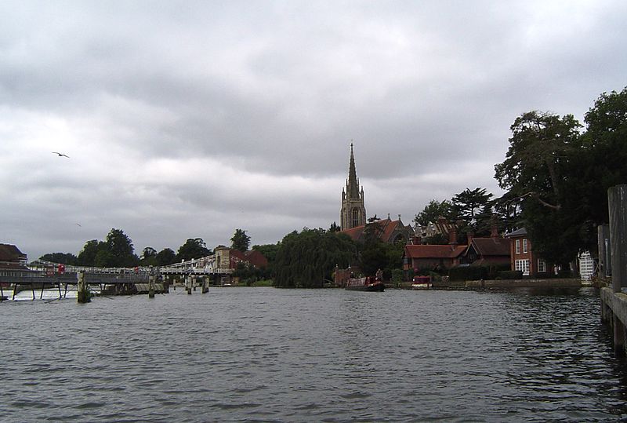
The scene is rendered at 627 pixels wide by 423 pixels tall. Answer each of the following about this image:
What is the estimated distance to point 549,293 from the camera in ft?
157

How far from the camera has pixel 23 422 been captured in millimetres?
10227

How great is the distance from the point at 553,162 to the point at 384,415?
54.2 meters

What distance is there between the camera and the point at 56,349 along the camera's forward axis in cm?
1983

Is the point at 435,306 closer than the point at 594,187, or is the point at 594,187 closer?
the point at 435,306

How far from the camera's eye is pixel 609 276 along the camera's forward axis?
1920 cm

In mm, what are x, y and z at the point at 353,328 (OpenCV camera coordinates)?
(1684, 4969, 25203)

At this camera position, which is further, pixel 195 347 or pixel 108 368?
pixel 195 347

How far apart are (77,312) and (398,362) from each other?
3119cm

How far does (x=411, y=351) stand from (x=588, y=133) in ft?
170

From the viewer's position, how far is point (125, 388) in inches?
511

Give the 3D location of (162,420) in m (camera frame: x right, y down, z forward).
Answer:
(-2.60, 3.59, 10.21)

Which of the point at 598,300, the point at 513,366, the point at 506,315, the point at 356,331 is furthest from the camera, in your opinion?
the point at 598,300

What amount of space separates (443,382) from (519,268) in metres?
70.3

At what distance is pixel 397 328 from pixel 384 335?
2.65 m

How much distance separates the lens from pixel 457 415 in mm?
10109

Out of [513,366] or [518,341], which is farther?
[518,341]

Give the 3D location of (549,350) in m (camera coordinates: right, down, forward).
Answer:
(6.75, 3.97, 16.97)

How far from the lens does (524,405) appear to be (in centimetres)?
1075

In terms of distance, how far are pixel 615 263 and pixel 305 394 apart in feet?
25.4

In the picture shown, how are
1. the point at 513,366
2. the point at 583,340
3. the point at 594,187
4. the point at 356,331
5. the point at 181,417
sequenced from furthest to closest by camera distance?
the point at 594,187, the point at 356,331, the point at 583,340, the point at 513,366, the point at 181,417

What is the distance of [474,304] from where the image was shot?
126 feet

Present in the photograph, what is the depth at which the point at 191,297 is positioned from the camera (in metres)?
76.6
